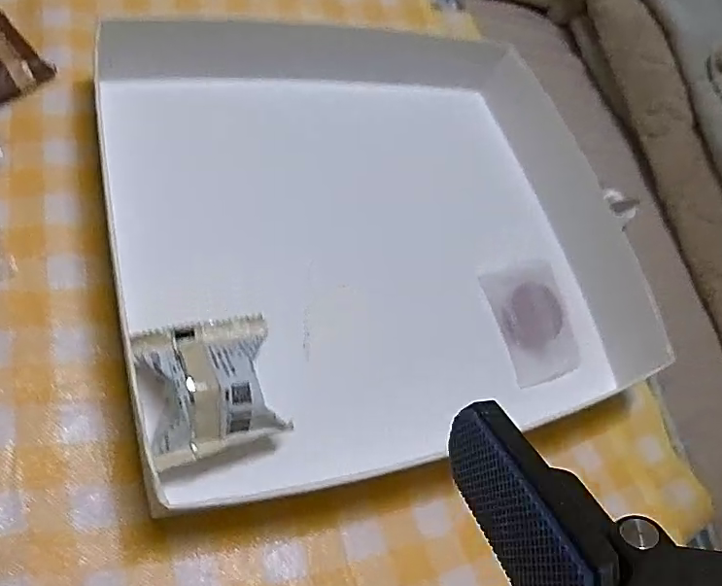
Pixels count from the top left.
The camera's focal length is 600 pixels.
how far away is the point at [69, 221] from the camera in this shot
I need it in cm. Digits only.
32.9
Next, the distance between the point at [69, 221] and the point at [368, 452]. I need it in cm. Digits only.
21.2
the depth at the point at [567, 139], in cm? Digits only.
44.5
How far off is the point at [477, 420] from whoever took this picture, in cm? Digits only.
11.2
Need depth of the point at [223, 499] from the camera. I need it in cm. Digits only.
27.6
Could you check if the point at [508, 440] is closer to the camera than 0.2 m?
Yes.
